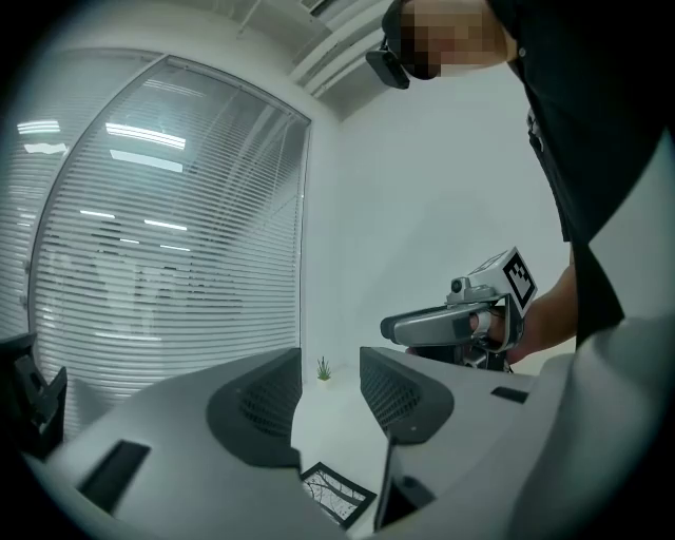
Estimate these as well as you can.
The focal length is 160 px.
<question>Check: the spot at (436, 367) nearer than 110 millimetres to camera? Answer yes or no.</question>
<answer>yes</answer>
<question>Taking depth into account, what's the distance between the spot at (390, 345) and the spot at (436, 367)?</question>
<answer>approximately 711 millimetres</answer>
<question>I'd like the distance from the camera to the spot at (407, 399).</question>
<answer>approximately 60 millimetres</answer>
<question>Find the distance between the spot at (394, 182) and the camera.</question>
<answer>approximately 754 millimetres</answer>
<question>Looking at this photo, what's the depth of the spot at (273, 248)?</question>
<answer>approximately 672 millimetres</answer>
<question>What depth would a depth sensor at the camera report for the spot at (390, 345)?</question>
<answer>approximately 678 millimetres</answer>
<question>what is distance of the spot at (313, 384) to the camera</question>
<answer>approximately 632 millimetres</answer>
<question>How much is the distance from the spot at (273, 248) to the spot at (394, 182)?</question>
<answer>approximately 698 millimetres</answer>
